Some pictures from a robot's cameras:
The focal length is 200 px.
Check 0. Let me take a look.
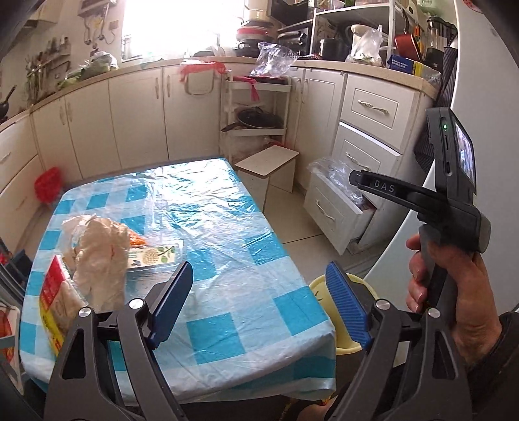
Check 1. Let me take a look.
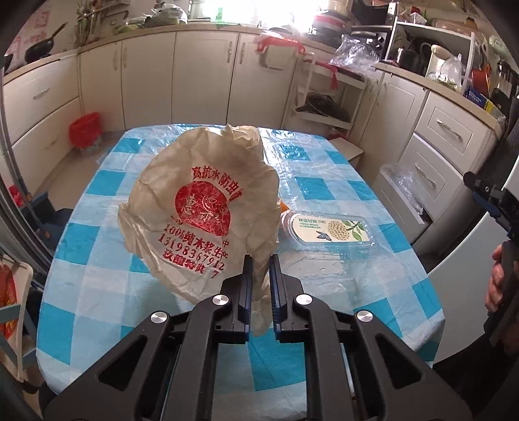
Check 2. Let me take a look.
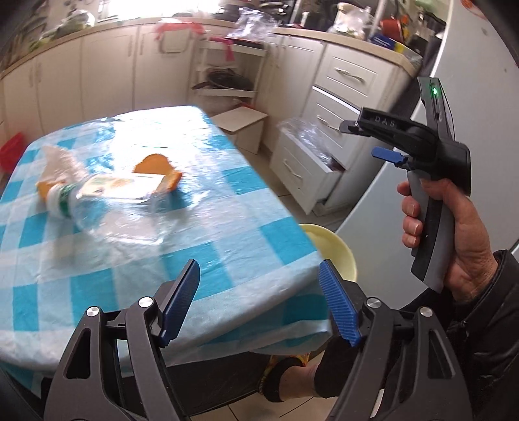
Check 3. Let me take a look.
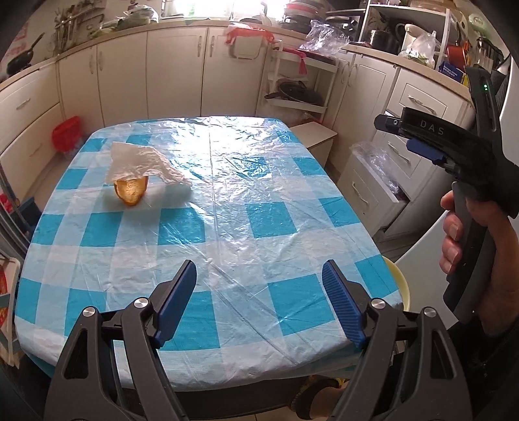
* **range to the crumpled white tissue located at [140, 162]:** 23 cm
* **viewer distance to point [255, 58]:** 94 cm
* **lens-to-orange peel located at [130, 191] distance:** 24 cm
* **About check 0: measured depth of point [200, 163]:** 51 cm
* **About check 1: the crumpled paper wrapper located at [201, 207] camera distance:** 12 cm
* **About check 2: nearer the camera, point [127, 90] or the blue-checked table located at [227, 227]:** the blue-checked table located at [227, 227]
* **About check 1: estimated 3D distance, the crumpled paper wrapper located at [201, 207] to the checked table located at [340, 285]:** 16 cm
